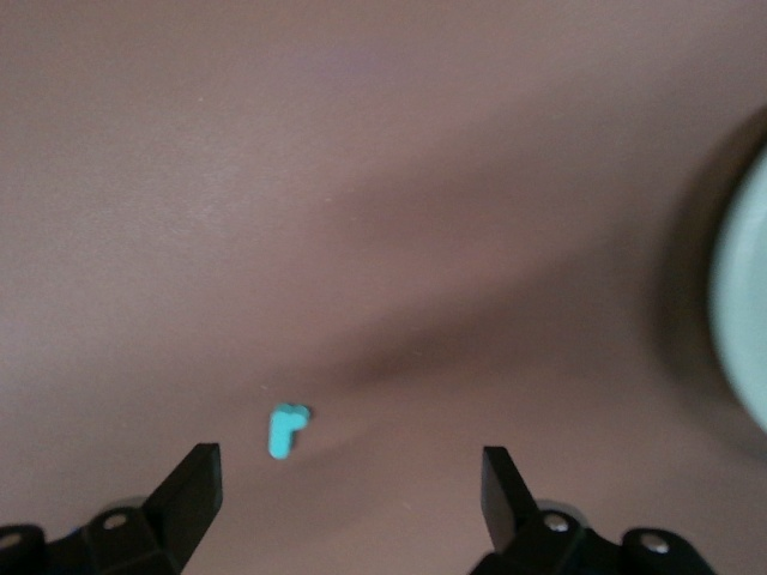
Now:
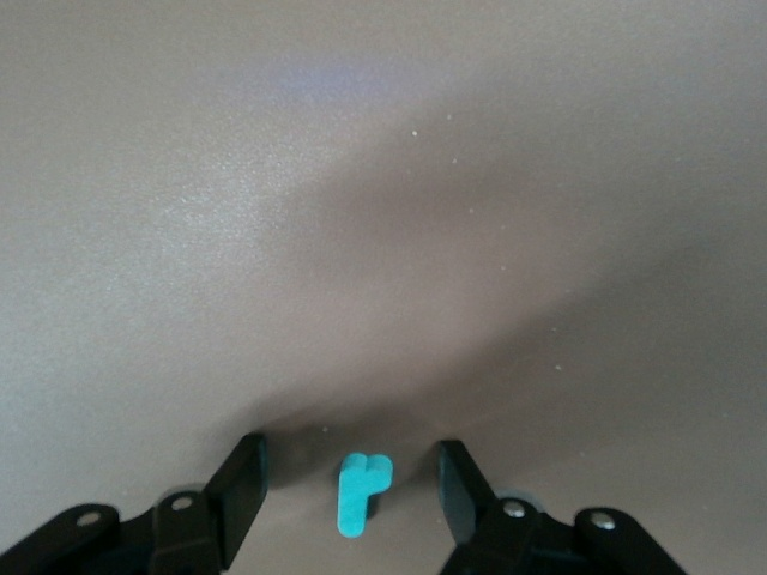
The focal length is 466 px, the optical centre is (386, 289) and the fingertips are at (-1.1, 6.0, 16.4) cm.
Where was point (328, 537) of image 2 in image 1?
[263, 458]
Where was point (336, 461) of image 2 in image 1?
[269, 407]
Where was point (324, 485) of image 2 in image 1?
[260, 423]
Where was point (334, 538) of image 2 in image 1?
[267, 459]
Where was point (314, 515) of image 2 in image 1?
[253, 443]
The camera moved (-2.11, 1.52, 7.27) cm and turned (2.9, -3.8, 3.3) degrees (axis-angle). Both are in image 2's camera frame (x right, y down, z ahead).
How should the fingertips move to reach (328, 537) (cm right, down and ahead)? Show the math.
Match in image 1: (263, 458)
Lens distortion: small
With the camera's turn undone = (263, 458) rotated by (-2.9, 3.8, -3.3) degrees = (304, 489)
Disparity in y = 489 − 537 = -48 px
Pixels from centre = 489 − 289 = 200 px
Depth = (focal length × move down − pixels from centre × move ahead) ÷ disparity = (466 × 1.52 − 200 × 7.27) ÷ (-48) = (708.32 − 1454) ÷ (-48) = -745.68 ÷ (-48) = 15.5 cm
Right of the camera = (x − centre x) × depth ÷ focal length = (328 − 386) × 15.5 ÷ 466 = -1.9 cm
Down from the camera = (y − centre y) × depth ÷ focal length = (537 − 289) × 15.5 ÷ 466 = 8.2 cm
Offset = (right, down, depth) − fingertips = (-1.9, 8.2, 15.5) − (-1.1, 6.0, 16.4) = (-0.8, 2.2, -0.9) cm
Between the fingers? no
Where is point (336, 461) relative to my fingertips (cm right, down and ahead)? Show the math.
Match in image 1: (269, 407)
Lens distortion: small
With the camera's turn undone = (269, 407) rotated by (-2.9, 3.8, -3.3) degrees = (308, 436)
Disparity in x = 308 − 336 = -28 px
Pixels from centre = 308 − 386 = -78 px
Depth = (focal length × move right − pixels from centre × move ahead) ÷ disparity = (466 × (-2.11) − (-78) × 7.27) ÷ (-28) = (-983.26 − (-567.06)) ÷ (-28) = -416.2 ÷ (-28) = 14.9 cm
Right of the camera = (x − centre x) × depth ÷ focal length = (336 − 386) × 14.9 ÷ 466 = -1.6 cm
Down from the camera = (y − centre y) × depth ÷ focal length = (461 − 289) × 14.9 ÷ 466 = 5.5 cm
Offset = (right, down, depth) − fingertips = (-1.6, 5.5, 14.9) − (-1.1, 6.0, 16.4) = (-0.5, -0.5, -1.5) cm
Between the fingers? yes
